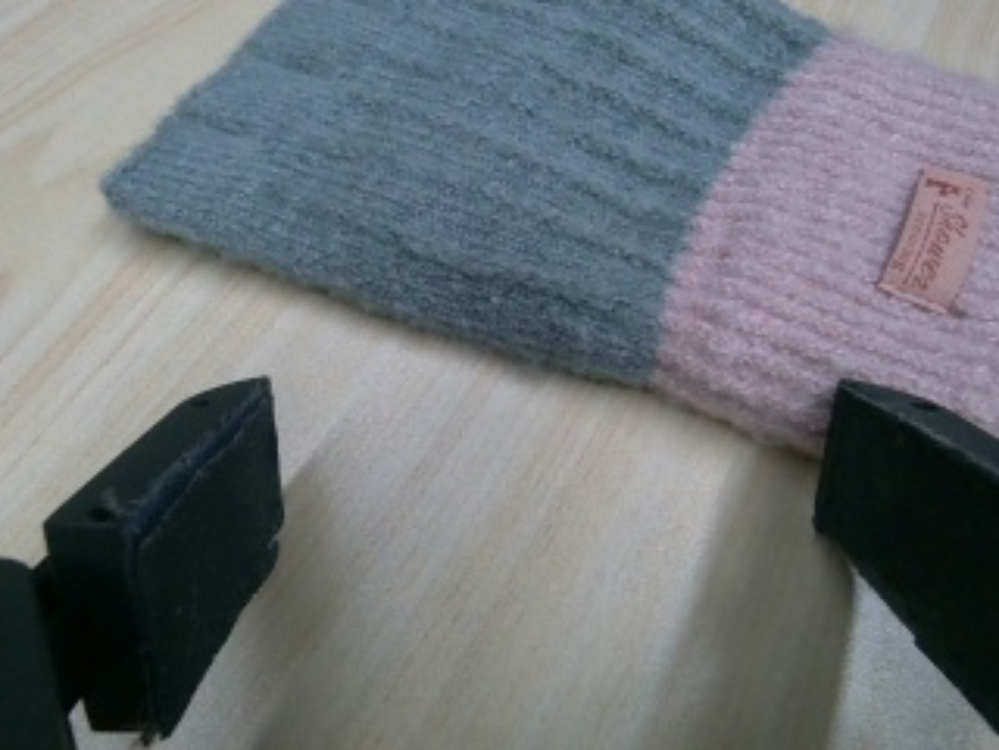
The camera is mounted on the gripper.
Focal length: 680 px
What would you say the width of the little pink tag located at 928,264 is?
Around 1 cm
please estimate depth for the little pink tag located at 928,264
Around 11 cm
